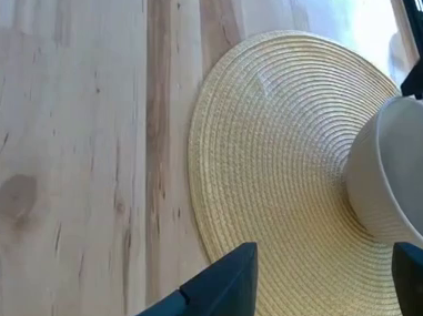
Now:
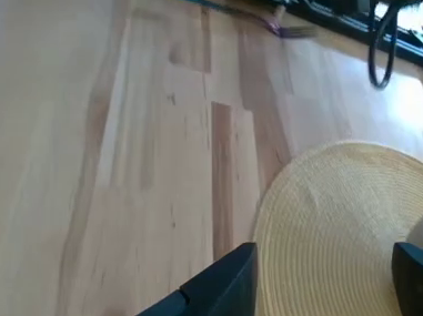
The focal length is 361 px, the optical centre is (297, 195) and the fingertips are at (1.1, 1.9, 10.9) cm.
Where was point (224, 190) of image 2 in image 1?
[161, 61]
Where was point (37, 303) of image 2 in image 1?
out of view
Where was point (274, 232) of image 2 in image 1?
[217, 114]
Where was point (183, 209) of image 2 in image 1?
[110, 75]
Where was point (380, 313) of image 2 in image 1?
[325, 206]
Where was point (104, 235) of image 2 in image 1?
[7, 90]
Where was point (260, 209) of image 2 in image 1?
[202, 88]
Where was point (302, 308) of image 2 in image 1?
[243, 192]
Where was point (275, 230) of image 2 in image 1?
[218, 112]
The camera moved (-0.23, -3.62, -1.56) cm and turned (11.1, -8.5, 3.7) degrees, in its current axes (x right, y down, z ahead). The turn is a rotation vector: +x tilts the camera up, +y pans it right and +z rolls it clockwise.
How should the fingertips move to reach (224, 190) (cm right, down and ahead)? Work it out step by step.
In image 1: (161, 61)
Lens distortion: small
Corrected for the turn = (161, 61) rotated by (-11.1, 8.5, -3.7) degrees = (219, 147)
Parallax in y = 147 - 190 = -43 px
Pixels from centre = 147 - 195 = -48 px
Depth = (focal length · move down - pixels from centre · move ahead) / parallax = (361 · (-3.62) - (-48) · (-1.56)) / (-43) = (-1306.82 - 74.88) / (-43) = -1381.7 / (-43) = 32.1 cm
Right of the camera = (x - centre x) · depth / focal length = (224 - 297) · 32.1 / 361 = -6.5 cm
Down from the camera = (y - centre y) · depth / focal length = (190 - 195) · 32.1 / 361 = -0.4 cm
From the fingertips = (right, down, depth) - fingertips = (-6.5, -0.4, 32.1) - (1.1, 1.9, 10.9) = (-7.6, -2.3, 21.2) cm
Would closing now pinch that exact spot? no
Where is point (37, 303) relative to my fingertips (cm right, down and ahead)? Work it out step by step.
In image 1: out of view, so can't triangulate
Depth by eye ≈ 21.0 cm
Right of the camera ≈ -15.4 cm
Down from the camera ≈ 6.4 cm
From the fingertips = (right, down, depth) - fingertips = (-15.4, 6.4, 21.0) - (1.1, 1.9, 10.9) = (-16.5, 4.5, 10.1) cm
Would closing now pinch that exact spot? no
